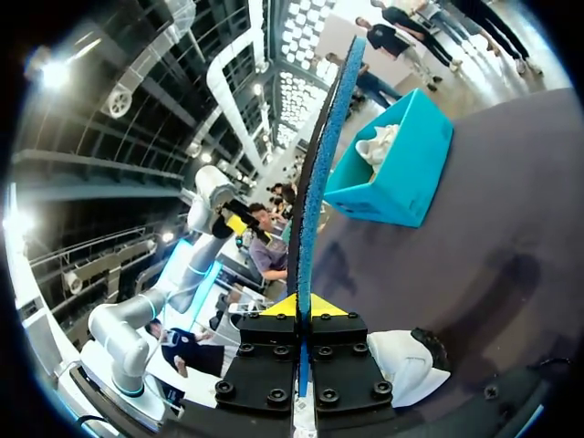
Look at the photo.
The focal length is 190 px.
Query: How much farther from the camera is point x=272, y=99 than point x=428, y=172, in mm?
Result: 6110
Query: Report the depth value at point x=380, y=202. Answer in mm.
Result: 343
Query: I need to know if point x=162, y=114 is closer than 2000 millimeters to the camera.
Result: nope
